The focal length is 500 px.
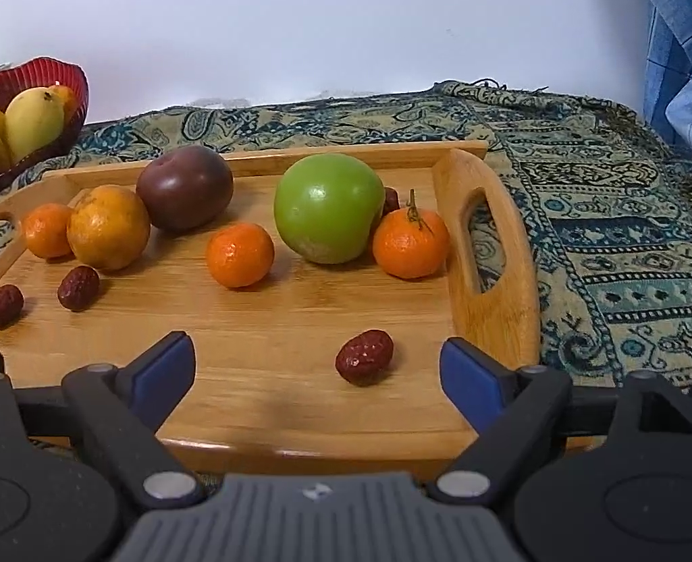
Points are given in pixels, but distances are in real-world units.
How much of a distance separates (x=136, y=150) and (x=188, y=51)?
0.251 metres

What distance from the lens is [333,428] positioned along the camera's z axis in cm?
19.3

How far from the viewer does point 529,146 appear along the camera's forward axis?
1.331ft

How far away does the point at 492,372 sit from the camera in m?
0.108

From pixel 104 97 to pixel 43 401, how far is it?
754 millimetres

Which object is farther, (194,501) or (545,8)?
(545,8)

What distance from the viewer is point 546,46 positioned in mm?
597

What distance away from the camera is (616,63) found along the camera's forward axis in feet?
1.958

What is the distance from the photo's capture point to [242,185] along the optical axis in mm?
364

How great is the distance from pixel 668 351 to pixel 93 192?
0.326 m

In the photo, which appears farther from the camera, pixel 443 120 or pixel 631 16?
pixel 631 16

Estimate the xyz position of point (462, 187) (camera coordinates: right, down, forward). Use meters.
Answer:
(0.072, -0.056, 0.298)

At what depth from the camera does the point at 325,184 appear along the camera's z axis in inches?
9.69

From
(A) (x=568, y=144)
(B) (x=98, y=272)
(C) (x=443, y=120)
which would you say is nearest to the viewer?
(B) (x=98, y=272)

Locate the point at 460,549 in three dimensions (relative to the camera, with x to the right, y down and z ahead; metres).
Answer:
(0.013, 0.030, 0.049)

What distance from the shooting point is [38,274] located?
0.293 metres

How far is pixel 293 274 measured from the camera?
0.895 ft

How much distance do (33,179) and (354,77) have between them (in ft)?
1.426

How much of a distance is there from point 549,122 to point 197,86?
0.491 m

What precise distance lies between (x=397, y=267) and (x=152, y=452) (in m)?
0.194

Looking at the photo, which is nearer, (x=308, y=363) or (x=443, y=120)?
(x=308, y=363)

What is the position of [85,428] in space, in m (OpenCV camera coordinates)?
(-0.042, 0.026, 0.073)

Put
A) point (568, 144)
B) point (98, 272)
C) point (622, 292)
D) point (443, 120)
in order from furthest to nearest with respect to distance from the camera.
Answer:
point (443, 120)
point (568, 144)
point (98, 272)
point (622, 292)
